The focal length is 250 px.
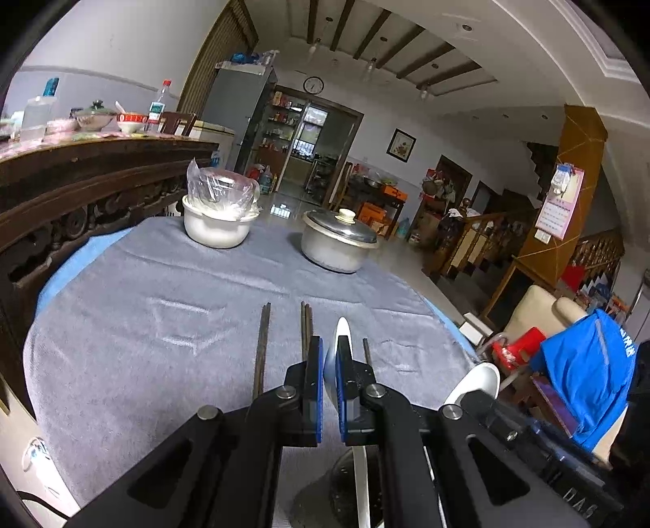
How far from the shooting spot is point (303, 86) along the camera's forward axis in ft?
11.548

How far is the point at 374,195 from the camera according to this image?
412.0 centimetres

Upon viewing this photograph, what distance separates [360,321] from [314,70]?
4.820 m

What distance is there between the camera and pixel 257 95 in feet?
7.124

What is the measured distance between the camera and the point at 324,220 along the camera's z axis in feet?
1.934

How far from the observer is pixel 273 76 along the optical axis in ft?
7.316

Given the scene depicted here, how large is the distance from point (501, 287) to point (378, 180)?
3.160 metres

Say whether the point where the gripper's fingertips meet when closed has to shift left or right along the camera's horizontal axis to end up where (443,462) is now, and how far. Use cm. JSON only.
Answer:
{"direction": "right", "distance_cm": 3.4}

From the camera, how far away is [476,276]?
289.1cm

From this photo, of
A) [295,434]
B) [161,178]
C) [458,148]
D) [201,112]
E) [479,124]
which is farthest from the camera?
[458,148]

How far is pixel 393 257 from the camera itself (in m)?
3.343

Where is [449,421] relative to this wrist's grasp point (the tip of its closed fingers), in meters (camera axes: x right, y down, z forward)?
(0.038, 0.008, -0.071)

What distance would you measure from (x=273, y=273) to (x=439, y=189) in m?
5.209

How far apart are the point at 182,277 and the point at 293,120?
4695 mm

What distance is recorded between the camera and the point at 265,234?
0.671 m

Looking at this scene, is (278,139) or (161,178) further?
(278,139)

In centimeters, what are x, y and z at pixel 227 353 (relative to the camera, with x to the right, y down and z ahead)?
(-11.9, 9.2, 28.2)

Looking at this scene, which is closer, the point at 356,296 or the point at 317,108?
the point at 356,296

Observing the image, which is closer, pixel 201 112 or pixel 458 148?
pixel 201 112

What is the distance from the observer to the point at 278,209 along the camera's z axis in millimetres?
3359

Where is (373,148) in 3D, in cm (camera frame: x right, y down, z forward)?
(93.1, -248.2, 421.4)

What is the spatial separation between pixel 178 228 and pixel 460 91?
4057mm

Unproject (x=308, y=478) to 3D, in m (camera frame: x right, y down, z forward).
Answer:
(-0.015, 0.188, 0.179)

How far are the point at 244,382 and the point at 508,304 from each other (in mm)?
2472

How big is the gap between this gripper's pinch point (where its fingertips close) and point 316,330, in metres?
0.264

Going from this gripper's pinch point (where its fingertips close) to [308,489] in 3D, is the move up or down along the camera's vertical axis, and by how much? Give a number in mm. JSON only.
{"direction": "down", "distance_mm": 158}

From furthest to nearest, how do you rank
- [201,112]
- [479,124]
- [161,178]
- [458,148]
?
[458,148] > [479,124] > [201,112] > [161,178]
